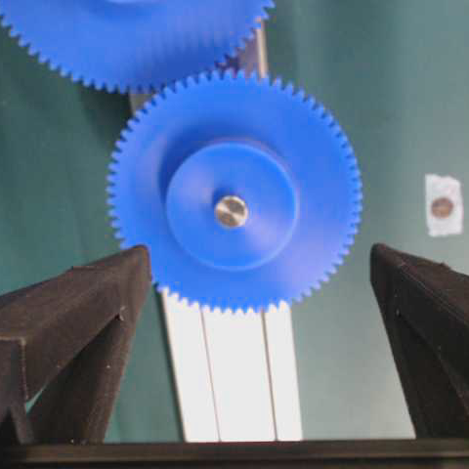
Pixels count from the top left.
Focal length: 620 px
Camera distance of the small blue plastic toothed gear at pixel (247, 147)? Tell me briefly.
The depth is 231 millimetres.
More than 50 millimetres wide: is that true of the small blue plastic toothed gear at pixel (247, 147)? Answer yes or no.
yes
